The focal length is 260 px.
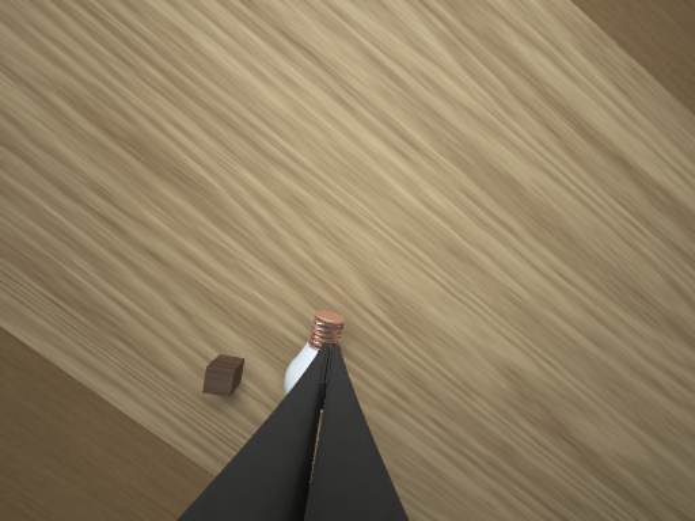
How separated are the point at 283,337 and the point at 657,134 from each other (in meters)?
0.378

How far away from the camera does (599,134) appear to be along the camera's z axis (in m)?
0.228

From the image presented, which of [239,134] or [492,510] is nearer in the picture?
[239,134]

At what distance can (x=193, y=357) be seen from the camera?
0.235 meters

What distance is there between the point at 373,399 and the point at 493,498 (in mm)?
154

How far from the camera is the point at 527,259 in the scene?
23.5cm

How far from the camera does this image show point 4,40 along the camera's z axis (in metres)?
0.213

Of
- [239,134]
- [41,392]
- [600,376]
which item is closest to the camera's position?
[239,134]

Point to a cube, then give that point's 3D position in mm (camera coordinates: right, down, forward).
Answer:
[223, 376], at (-102, 95, 214)

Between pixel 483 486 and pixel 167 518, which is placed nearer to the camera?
pixel 483 486

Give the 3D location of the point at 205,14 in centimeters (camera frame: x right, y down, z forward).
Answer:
(-11.7, -20.4, 21.5)

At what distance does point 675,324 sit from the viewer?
0.242 metres

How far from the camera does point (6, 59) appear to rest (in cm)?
21.4

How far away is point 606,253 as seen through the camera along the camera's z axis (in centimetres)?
23.6

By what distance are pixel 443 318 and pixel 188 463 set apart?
1104 mm

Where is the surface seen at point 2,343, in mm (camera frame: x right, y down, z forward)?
(-1119, 270, 841)

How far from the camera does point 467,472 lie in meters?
0.249

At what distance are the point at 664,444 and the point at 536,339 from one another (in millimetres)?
167
